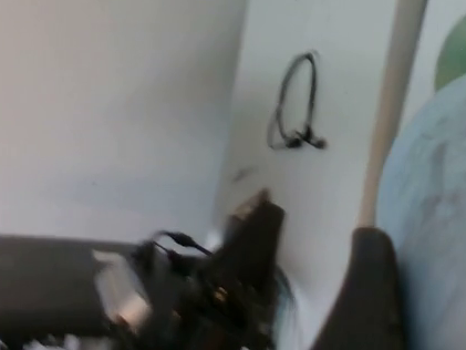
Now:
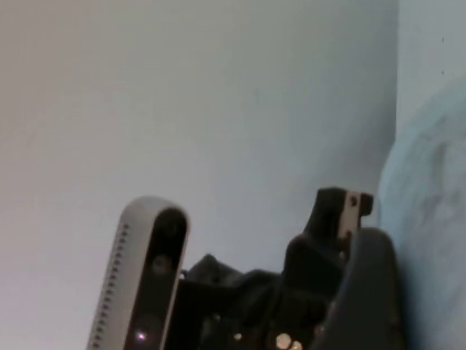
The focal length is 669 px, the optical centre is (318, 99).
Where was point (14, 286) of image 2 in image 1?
out of view
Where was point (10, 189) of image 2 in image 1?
out of view
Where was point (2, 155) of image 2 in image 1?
out of view
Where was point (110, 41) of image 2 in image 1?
out of view
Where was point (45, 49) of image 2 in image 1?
out of view
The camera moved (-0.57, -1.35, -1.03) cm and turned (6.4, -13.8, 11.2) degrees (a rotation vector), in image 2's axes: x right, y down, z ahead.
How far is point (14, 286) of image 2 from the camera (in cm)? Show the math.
Match in image 1: out of view, so can't triangulate
Depth: about 137.1 cm
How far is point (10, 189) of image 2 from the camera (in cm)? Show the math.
Match in image 1: out of view, so can't triangulate
Depth: about 135.0 cm
